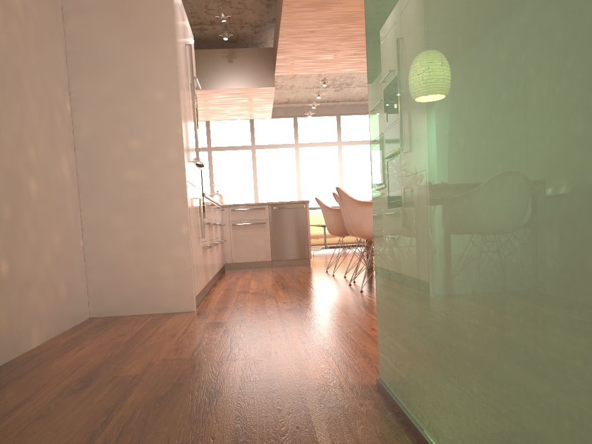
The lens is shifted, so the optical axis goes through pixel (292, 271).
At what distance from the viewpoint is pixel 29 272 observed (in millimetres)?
2631

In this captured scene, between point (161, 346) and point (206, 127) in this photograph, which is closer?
point (161, 346)

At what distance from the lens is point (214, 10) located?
6635 millimetres

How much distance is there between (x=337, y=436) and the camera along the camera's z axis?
4.35ft

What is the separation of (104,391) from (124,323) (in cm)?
145

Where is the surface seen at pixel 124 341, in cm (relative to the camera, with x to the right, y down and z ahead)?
(-88, 36, 267)

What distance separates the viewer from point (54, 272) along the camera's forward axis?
2941mm

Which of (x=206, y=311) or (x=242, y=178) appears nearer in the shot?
(x=206, y=311)

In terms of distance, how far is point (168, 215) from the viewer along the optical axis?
137 inches

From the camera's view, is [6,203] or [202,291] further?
[202,291]

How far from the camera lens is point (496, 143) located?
797 mm

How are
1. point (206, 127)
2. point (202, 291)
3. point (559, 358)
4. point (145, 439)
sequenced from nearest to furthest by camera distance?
point (559, 358), point (145, 439), point (202, 291), point (206, 127)

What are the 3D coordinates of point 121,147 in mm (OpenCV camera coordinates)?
(-1149, -836, 3428)

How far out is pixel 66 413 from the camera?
1612mm

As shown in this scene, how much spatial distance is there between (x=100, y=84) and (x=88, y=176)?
0.61m

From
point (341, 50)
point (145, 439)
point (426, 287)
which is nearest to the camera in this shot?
point (426, 287)

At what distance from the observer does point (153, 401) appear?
5.53 ft

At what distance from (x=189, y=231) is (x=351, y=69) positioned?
5.03 m

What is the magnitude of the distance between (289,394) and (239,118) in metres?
8.62

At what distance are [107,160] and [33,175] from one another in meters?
0.74

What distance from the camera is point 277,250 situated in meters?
7.05

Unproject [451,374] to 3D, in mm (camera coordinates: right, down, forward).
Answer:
(328, 212, 1053)

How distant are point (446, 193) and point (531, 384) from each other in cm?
43
